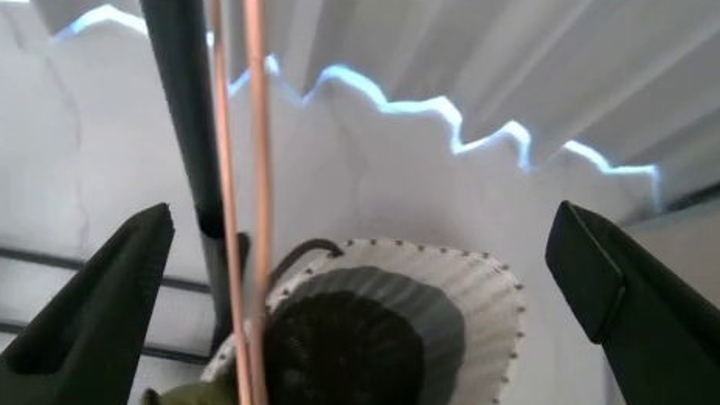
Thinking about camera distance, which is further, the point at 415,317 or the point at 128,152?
the point at 128,152

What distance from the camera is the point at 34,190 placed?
3.310 ft

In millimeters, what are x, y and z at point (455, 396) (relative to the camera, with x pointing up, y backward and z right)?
(-292, -749, 142)

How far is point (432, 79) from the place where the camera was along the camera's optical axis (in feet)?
3.887

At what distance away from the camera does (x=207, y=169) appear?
0.920 feet

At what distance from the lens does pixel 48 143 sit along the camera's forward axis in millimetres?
1049

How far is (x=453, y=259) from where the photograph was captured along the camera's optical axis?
2.397ft

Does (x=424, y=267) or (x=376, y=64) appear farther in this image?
(x=376, y=64)

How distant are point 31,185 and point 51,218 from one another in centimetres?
8.6

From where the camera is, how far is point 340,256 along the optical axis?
0.673m

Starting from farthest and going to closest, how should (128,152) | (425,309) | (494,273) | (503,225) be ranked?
(503,225)
(128,152)
(425,309)
(494,273)

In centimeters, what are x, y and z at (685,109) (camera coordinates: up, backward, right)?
(19.5, -111.3, 68.3)

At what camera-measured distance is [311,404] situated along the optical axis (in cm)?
97.1

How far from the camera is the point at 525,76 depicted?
1.053 metres

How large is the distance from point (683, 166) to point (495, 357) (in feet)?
3.000

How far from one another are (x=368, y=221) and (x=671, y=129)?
28.00 inches

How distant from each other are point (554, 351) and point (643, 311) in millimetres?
1133

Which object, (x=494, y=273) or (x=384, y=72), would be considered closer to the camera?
(x=494, y=273)

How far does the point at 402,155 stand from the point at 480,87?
23.7 centimetres

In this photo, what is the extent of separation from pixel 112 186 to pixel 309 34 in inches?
20.88

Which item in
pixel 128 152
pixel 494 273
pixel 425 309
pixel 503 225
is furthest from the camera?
pixel 503 225

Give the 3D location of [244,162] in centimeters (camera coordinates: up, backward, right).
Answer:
(9.2, -113.2, -26.5)

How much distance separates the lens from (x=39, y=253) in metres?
0.962
